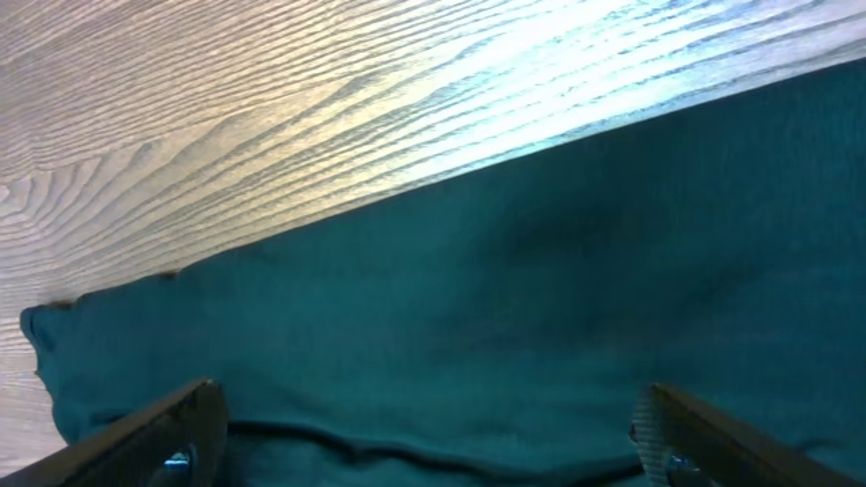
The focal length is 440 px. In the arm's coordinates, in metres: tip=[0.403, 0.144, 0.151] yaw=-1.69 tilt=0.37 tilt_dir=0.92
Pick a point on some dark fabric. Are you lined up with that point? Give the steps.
Dark fabric: pixel (430, 337)
Going straight down, the gripper lands at: (522, 240)
Gap right in the image ≈ -0.052 m
Gap up in the image ≈ -0.065 m
Image right, in the arm's axes = (cos(yaw), sin(yaw)) = (cos(-1.69), sin(-1.69)) = (-0.119, -0.993)
Image up, in the arm's axes = (-sin(yaw), cos(yaw)) = (0.993, -0.119)
Move = gap right · image right + gap up · image up = -0.052 · (-0.119, -0.993) + (-0.065) · (0.993, -0.119) = (-0.058, 0.059) m
New position = tip + move = (0.403, 0.144) + (-0.058, 0.059) = (0.345, 0.203) m
Distance to move = √((-0.058)² + 0.059²) = 0.083 m
Lined up (within 0.02 m)? 0.083 ≥ 0.02, so no
